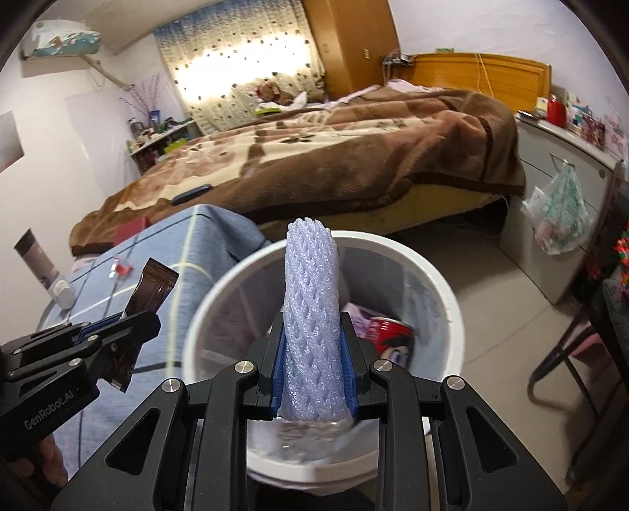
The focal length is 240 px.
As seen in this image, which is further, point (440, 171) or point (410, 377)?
point (440, 171)

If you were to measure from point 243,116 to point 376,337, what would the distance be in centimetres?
261.3

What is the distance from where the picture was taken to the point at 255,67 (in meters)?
1.836

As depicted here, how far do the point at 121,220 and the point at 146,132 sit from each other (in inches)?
72.28

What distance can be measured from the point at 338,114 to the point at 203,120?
1800 millimetres

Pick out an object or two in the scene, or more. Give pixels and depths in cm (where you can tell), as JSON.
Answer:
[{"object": "chair", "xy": [581, 353]}, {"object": "wrapper", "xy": [151, 291]}, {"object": "grey bottle", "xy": [37, 259]}, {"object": "grey cabinet", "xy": [569, 196]}, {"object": "bin", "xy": [432, 275], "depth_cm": 18.7}, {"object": "pale lilac foam net sleeve", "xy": [310, 298]}]

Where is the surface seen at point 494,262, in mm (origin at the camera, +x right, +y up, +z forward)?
(725, -3, 738)

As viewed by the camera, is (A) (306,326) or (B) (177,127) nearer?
(A) (306,326)

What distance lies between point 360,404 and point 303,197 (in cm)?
54.0

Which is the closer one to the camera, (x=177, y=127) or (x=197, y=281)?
(x=197, y=281)

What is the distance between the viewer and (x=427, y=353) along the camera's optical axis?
0.602 ft

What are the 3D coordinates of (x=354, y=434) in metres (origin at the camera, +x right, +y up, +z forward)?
(0.032, -0.121, 0.136)

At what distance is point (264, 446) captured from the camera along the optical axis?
0.131 metres

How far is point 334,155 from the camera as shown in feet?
1.894

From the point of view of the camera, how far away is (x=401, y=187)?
1.828 ft

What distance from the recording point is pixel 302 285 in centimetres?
11.2

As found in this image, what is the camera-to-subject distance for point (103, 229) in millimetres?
624

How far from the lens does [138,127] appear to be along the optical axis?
1.775m
